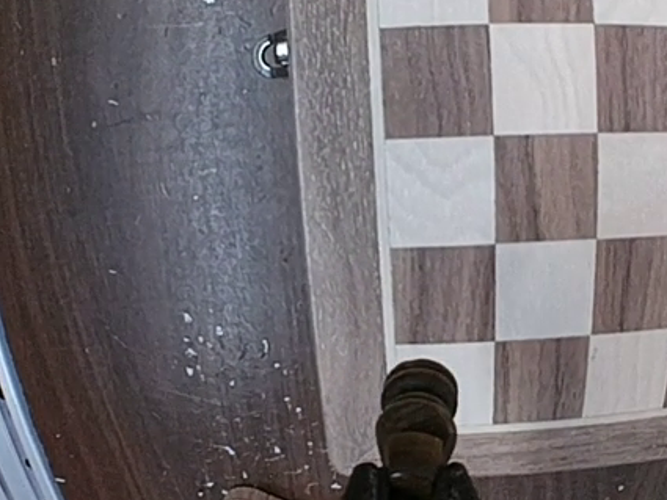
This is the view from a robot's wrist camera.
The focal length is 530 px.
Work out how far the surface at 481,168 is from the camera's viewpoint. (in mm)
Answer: Estimated at 140 millimetres.
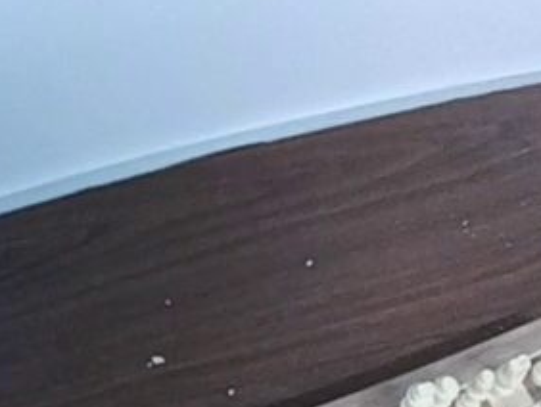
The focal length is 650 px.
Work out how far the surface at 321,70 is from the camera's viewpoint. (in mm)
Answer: Estimated at 589 millimetres.
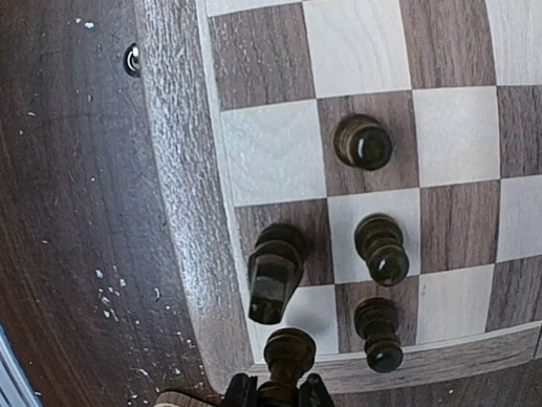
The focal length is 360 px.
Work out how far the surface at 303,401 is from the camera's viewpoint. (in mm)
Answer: Estimated at 74 millimetres.
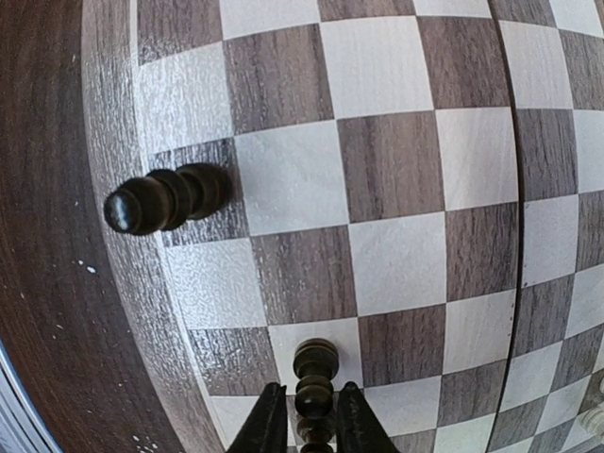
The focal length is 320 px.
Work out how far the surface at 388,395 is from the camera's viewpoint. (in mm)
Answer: Estimated at 105 millimetres.
